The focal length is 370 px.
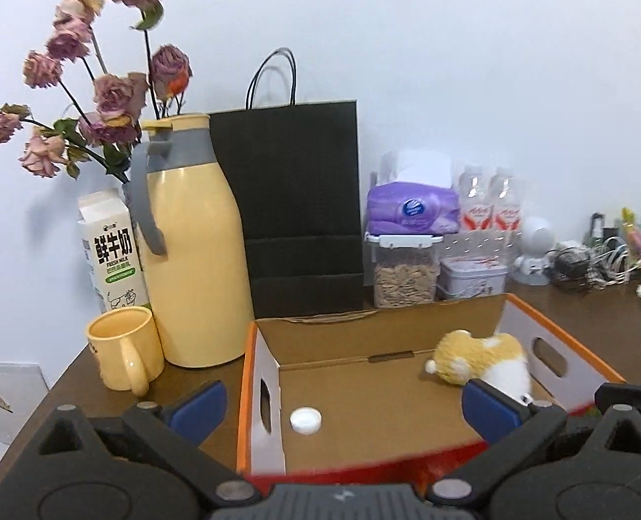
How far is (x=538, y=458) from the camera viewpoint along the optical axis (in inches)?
2.61

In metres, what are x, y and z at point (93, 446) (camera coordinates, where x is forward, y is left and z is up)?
(0.065, 0.053, -0.041)

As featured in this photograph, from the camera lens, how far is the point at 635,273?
1.994ft

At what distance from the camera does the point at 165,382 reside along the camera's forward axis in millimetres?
425

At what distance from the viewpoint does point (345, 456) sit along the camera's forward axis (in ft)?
0.97

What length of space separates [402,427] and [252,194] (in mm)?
388

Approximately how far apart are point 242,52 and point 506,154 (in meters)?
0.53

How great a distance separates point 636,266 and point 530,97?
440 mm

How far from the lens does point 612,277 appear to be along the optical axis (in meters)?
0.62

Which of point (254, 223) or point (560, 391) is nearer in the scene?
point (560, 391)

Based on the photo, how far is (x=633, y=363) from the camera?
357 mm

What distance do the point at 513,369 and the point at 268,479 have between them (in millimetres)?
255

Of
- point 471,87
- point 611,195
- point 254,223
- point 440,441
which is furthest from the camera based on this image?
point 611,195

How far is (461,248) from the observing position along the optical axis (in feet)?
2.12

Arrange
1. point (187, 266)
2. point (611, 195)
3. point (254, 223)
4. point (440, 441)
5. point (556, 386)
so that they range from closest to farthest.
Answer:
1. point (440, 441)
2. point (556, 386)
3. point (187, 266)
4. point (254, 223)
5. point (611, 195)

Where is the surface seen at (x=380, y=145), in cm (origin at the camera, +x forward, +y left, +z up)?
(63.8, -10.5, 20.6)

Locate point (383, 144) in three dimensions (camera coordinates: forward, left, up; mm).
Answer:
(637, -111, 208)

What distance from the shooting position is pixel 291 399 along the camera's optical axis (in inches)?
15.07

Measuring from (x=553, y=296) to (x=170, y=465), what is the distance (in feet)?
2.31

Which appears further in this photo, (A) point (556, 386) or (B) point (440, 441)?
(A) point (556, 386)

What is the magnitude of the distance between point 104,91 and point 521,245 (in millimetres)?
750

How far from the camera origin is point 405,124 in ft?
2.06
